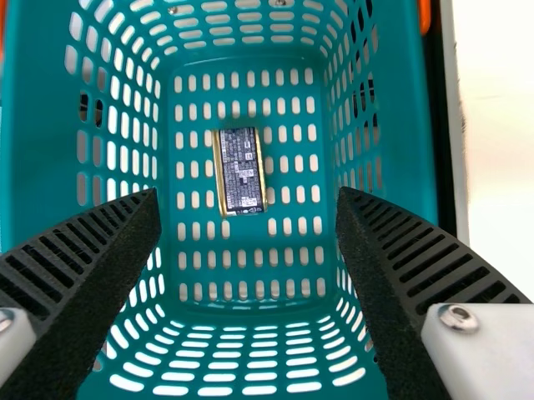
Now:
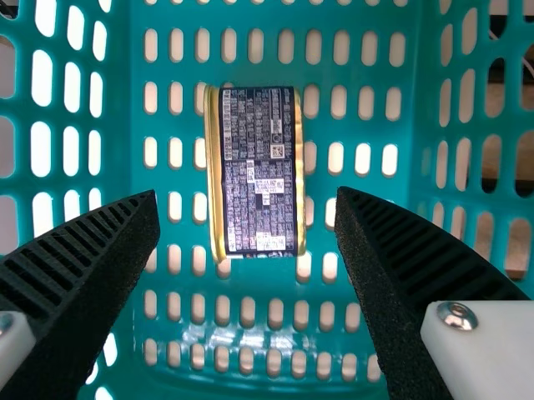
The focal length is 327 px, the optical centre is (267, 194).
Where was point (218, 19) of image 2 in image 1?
[214, 97]
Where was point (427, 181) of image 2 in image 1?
[331, 169]
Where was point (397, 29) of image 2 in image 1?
[309, 95]
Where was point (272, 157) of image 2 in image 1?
[246, 159]
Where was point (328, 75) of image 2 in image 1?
[275, 121]
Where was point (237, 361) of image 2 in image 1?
[237, 292]
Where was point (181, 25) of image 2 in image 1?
[194, 101]
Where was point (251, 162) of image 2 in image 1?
[236, 162]
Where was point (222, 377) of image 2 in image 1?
[228, 303]
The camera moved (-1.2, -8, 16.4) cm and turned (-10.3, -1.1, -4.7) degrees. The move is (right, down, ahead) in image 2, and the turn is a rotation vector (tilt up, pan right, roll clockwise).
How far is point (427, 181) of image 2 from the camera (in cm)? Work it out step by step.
In image 1: (331, 169)
Lens distortion: small
Without the rotation = (331, 169) rotated by (10.3, 1.1, 4.7) degrees = (344, 114)
Parallax in x = 344 - 427 = -83 px
Pixels from centre = 344 - 267 = 77 px
Depth = (focal length × move right - pixels from centre × move ahead) / parallax = (327 × (-1.2) - 77 × 16.4) / (-83) = (-392.4 - 1262.8) / (-83) = -1655.2 / (-83) = 19.9 cm
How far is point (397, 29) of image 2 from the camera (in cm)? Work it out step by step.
In image 1: (309, 95)
Lens distortion: small
Without the rotation = (309, 95) rotated by (10.3, 1.1, 4.7) degrees = (330, 30)
Parallax in x = 330 - 397 = -67 px
Pixels from centre = 330 - 267 = 63 px
Depth = (focal length × move right - pixels from centre × move ahead) / parallax = (327 × (-1.2) - 63 × 16.4) / (-67) = (-392.4 - 1033.2) / (-67) = -1425.6 / (-67) = 21.3 cm
